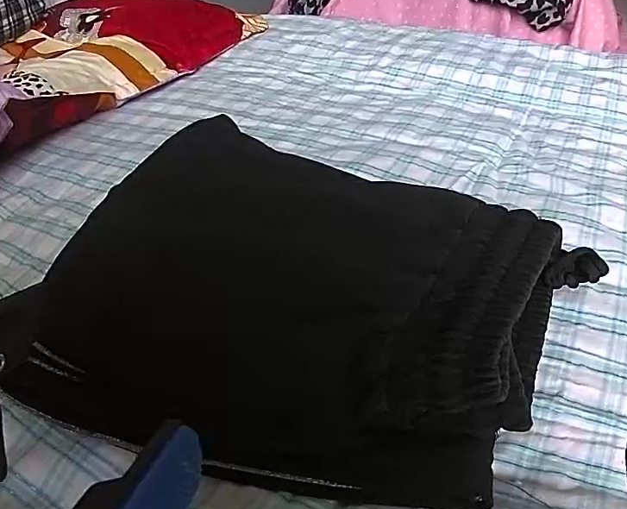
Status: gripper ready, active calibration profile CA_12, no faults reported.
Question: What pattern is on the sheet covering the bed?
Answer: The sheet has a plaid pattern of crossing lines.

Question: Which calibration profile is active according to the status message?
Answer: CA_12

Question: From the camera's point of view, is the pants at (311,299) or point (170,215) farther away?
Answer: Point (170,215) is further.

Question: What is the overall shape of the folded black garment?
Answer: Roughly rectangular

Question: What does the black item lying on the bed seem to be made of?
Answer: It seems to be made of soft fabric.

